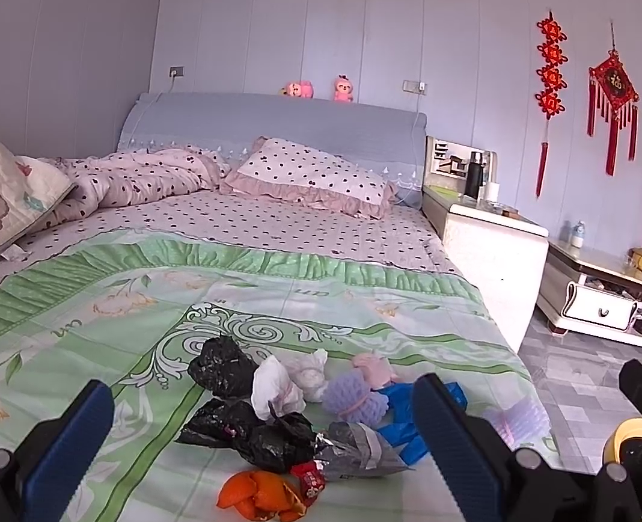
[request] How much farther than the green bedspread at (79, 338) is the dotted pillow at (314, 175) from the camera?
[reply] 1.34 m
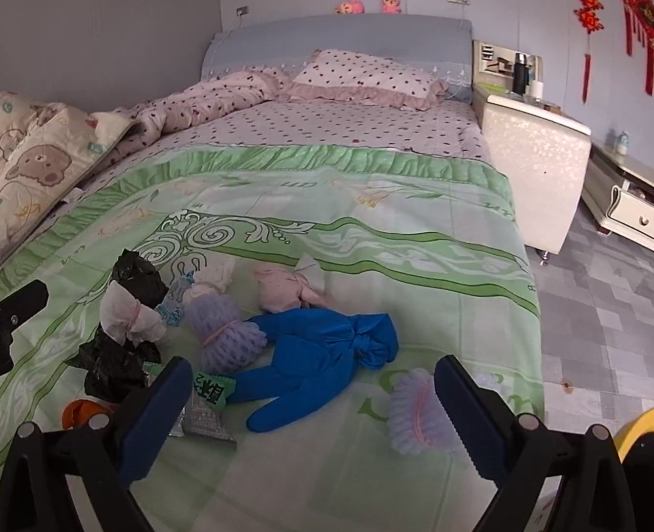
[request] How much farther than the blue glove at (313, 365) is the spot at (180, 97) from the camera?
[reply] 1.19 m
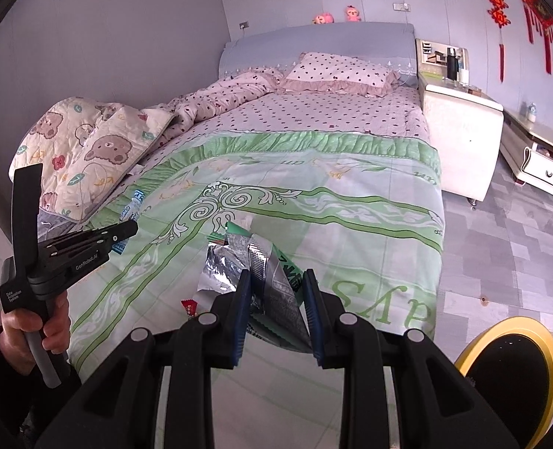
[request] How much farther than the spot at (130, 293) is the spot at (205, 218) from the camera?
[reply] 0.14 m
